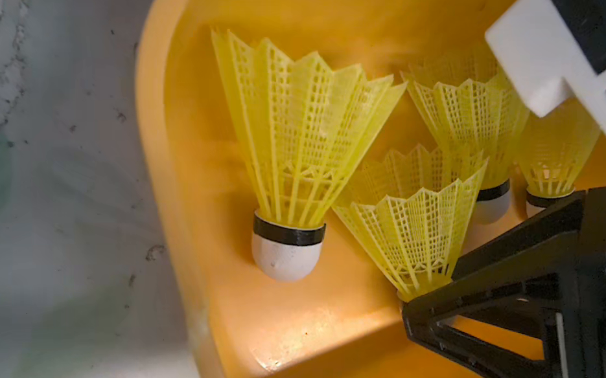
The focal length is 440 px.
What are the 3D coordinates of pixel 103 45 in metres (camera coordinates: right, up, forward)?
(-0.064, 0.043, 0.173)

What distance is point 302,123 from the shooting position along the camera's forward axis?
14.6 centimetres

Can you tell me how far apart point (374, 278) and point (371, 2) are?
0.359 feet

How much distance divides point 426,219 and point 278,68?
0.255 feet

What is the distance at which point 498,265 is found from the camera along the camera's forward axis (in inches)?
5.92

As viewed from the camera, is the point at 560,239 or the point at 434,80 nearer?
the point at 560,239

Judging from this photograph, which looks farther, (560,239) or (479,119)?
(479,119)

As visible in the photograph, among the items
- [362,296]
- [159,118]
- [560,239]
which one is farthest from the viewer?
[362,296]

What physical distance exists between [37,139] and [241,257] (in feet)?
0.239

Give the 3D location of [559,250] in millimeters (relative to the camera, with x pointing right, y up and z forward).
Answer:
(86, -19, 132)

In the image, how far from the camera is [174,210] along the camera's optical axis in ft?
0.371

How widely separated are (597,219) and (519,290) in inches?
1.46

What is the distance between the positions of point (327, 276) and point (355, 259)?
0.051ft

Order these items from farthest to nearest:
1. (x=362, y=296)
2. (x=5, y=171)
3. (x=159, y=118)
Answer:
(x=362, y=296)
(x=5, y=171)
(x=159, y=118)

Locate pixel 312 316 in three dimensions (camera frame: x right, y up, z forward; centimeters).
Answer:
(0.5, -5.4, 19.2)

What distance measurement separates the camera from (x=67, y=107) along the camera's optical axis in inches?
6.61

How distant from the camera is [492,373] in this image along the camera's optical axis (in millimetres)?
156

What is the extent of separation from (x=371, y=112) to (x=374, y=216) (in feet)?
0.137

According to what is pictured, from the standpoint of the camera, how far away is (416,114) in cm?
21.4

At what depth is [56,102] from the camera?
167mm

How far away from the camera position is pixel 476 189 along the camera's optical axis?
0.574 feet

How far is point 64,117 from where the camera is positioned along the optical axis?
6.59 inches
